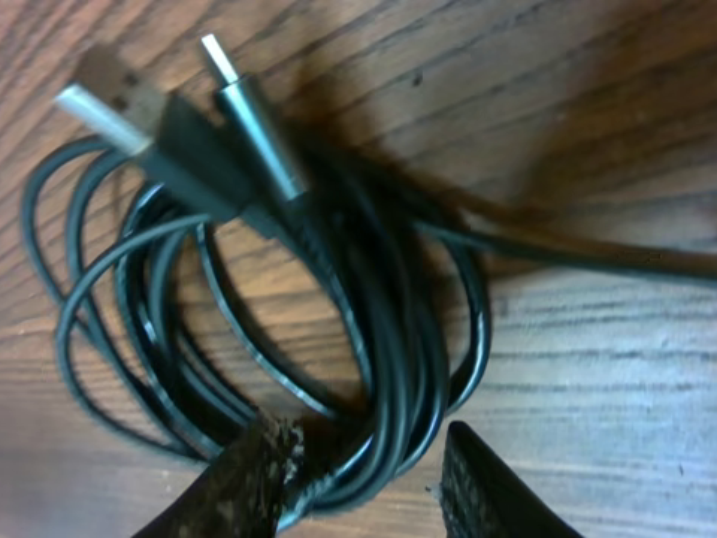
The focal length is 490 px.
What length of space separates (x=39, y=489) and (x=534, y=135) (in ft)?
1.121

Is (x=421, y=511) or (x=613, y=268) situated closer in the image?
(x=613, y=268)

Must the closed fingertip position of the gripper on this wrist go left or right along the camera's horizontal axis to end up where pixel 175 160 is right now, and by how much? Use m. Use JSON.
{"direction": "left", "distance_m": 0.032}

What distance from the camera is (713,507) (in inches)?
4.51

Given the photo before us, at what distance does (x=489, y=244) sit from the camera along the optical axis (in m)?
0.104

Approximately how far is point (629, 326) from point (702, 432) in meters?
0.032

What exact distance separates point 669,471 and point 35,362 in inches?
9.69

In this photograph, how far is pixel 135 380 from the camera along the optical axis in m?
0.166

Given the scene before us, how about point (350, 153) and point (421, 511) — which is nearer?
point (350, 153)

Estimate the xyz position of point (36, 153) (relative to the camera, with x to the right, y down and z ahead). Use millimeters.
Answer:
(-102, -37, 155)

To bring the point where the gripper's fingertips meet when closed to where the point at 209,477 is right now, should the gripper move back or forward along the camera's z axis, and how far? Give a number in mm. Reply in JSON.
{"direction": "back", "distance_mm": 26}

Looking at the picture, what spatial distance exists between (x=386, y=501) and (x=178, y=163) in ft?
0.439

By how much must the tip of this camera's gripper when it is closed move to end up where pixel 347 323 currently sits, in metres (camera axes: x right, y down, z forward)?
(-0.005, -0.022, 0.012)

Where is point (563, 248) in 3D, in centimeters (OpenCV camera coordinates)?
(4.3, -0.4, 10.1)

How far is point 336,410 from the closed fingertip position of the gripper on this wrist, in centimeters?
5.6

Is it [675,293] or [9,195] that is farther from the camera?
[9,195]

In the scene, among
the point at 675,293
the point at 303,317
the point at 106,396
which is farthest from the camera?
the point at 106,396

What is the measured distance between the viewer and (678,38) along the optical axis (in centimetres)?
7.7

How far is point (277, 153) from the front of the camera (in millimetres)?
88

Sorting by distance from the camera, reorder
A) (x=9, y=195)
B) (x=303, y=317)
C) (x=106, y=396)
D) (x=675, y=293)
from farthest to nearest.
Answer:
1. (x=106, y=396)
2. (x=9, y=195)
3. (x=303, y=317)
4. (x=675, y=293)

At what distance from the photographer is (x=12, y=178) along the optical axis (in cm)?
16.6

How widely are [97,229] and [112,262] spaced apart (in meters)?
0.046

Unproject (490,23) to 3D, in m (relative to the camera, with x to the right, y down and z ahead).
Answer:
(0.024, -0.045, 0.088)

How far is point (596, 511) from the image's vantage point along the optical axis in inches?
5.11

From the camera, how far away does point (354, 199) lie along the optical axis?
102 mm

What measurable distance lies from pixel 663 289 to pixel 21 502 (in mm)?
390

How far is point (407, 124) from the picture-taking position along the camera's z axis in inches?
4.04
